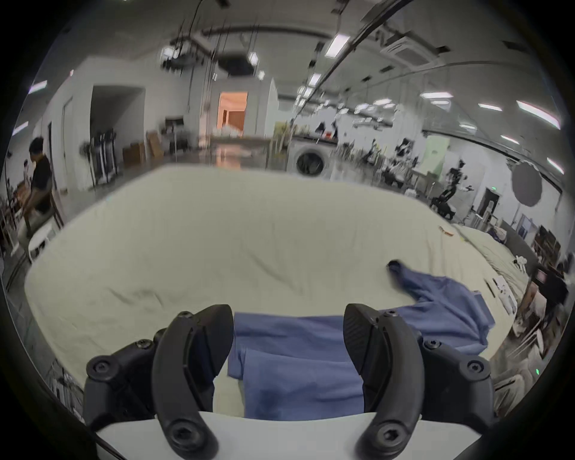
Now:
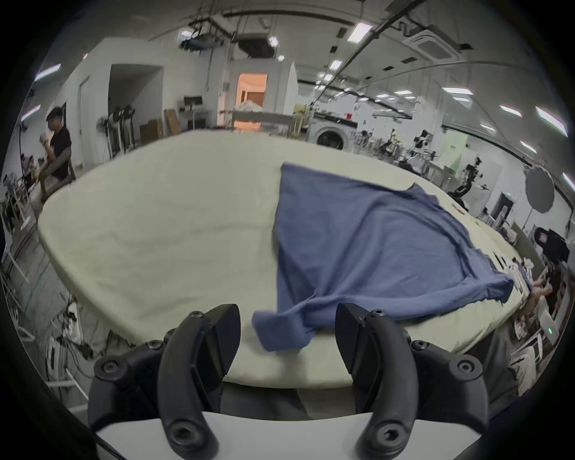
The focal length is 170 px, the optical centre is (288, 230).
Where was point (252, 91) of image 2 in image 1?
[233, 110]
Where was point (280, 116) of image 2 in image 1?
[260, 140]
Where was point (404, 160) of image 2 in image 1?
[387, 169]
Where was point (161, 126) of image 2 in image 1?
[143, 149]
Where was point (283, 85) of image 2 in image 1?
[264, 102]
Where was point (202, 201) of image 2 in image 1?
[159, 302]
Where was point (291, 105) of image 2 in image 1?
[272, 123]
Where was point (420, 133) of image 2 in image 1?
[401, 141]
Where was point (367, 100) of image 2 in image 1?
[346, 111]
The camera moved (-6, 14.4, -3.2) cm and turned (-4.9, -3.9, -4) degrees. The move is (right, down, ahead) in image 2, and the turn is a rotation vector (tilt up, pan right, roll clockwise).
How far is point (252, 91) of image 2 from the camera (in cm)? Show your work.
In image 1: (233, 110)
Lens distortion: too large to triangulate
Estimated depth ~ 521.3 cm
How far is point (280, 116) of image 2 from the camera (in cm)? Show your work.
In image 1: (260, 140)
Lens distortion: too large to triangulate
Estimated depth ~ 174.4 cm
